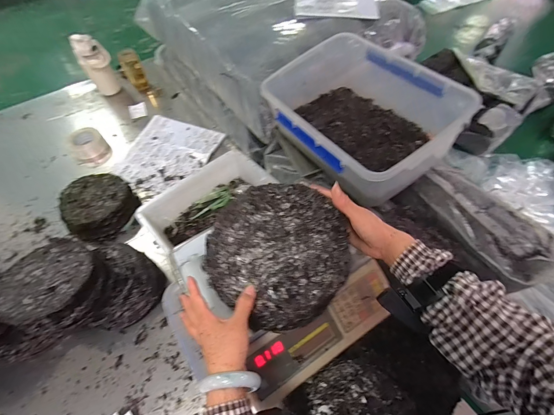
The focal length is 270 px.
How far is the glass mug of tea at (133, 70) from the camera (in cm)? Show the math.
Edges: (124, 49), (141, 91)
True span ≈ 19.6 cm
Span in the image = √((141 - 124)² + (91 - 49)²) = 45 px
Distance = focal length × true span / span in the image = 270 × 19.6 / 45 = 117.6 cm
